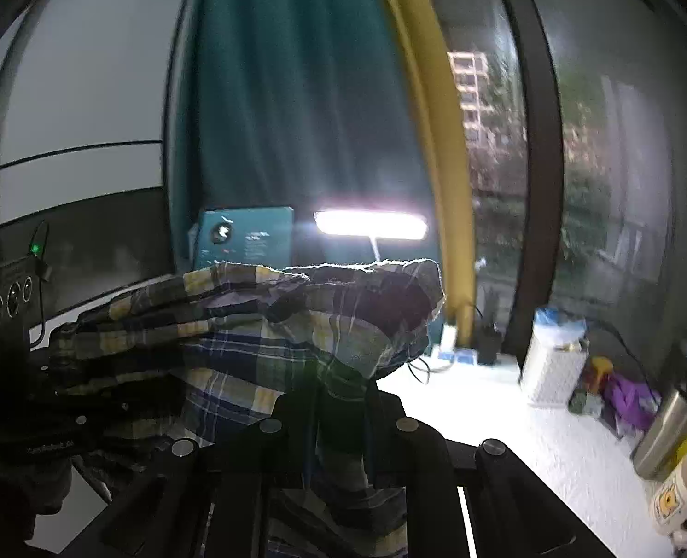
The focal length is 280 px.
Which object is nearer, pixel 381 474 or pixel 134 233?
pixel 381 474

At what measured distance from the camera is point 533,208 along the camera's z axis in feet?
1.44

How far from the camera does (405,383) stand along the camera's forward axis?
47.3cm

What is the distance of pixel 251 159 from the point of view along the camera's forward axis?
2.078 feet

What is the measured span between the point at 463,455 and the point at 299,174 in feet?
1.91

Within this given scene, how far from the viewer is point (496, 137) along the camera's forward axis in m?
0.46

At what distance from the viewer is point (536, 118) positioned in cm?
37.9

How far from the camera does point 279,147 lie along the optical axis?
599 mm

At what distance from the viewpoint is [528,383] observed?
1.295 feet

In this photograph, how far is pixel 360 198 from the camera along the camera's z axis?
1.666 ft

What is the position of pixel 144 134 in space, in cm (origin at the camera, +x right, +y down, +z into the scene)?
(-47.4, -36.2, 49.9)

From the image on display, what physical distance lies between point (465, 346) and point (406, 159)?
14.81 inches

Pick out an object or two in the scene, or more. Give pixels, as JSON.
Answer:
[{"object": "pants", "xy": [256, 334]}]

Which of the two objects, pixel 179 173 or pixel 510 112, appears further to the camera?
pixel 179 173

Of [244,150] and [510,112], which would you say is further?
[244,150]

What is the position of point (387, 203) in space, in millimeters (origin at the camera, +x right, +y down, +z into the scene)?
(71, -124, 453)

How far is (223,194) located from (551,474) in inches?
34.73

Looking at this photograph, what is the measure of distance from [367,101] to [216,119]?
0.43 m
